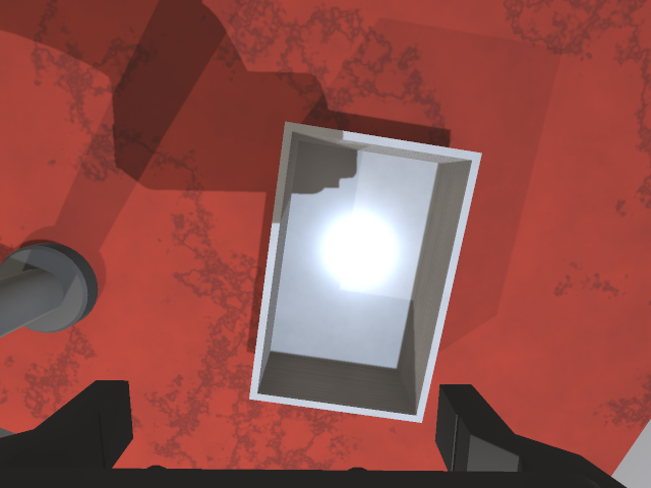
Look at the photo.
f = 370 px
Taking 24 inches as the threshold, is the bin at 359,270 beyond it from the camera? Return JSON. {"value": false}
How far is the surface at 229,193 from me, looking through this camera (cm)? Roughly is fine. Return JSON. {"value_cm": 37}
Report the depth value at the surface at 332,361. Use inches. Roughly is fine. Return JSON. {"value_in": 16}
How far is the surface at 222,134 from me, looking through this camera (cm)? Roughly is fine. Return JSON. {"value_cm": 36}
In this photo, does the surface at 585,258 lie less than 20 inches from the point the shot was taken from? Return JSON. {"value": true}
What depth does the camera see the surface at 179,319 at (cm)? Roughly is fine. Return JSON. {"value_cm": 39}
